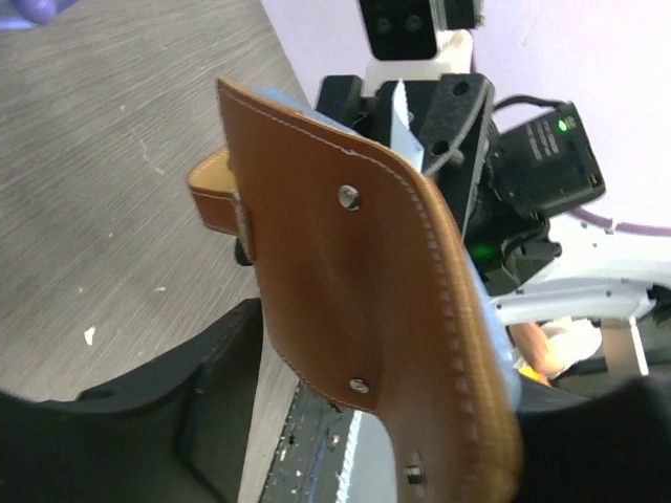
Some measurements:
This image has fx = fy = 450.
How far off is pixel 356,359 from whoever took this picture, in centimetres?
10.8 cm.
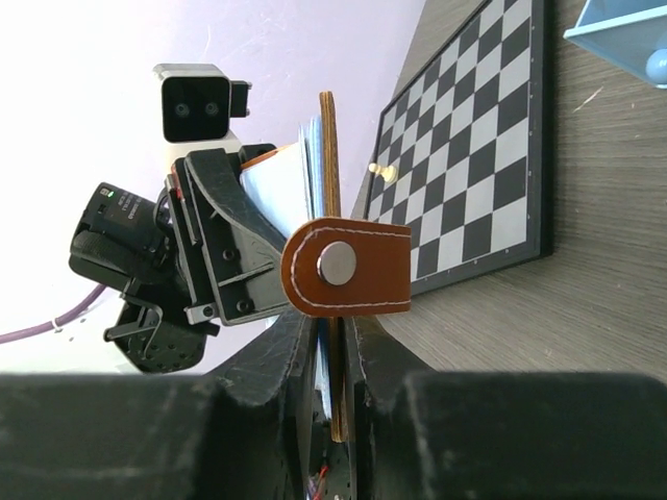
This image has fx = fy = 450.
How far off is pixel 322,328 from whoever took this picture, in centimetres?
12.4 cm.
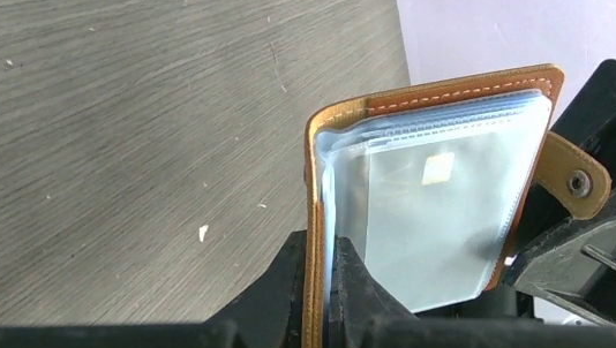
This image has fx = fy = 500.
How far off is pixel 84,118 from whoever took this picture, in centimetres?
21.9 cm.
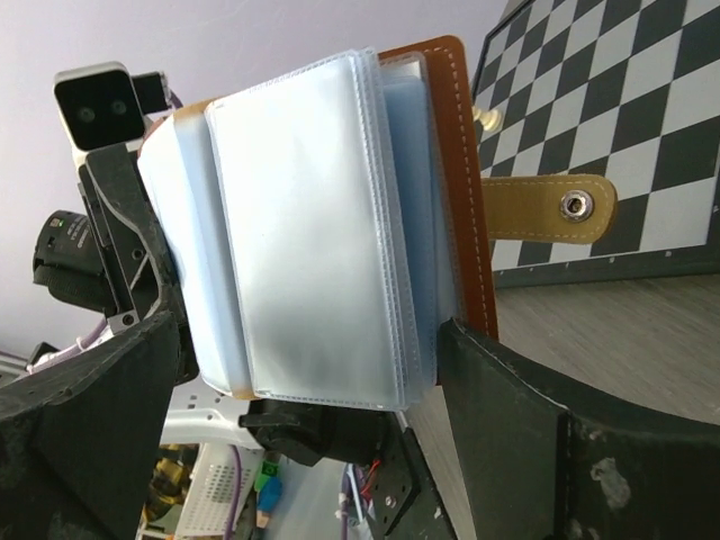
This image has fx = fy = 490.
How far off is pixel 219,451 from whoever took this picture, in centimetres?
78.2 cm.
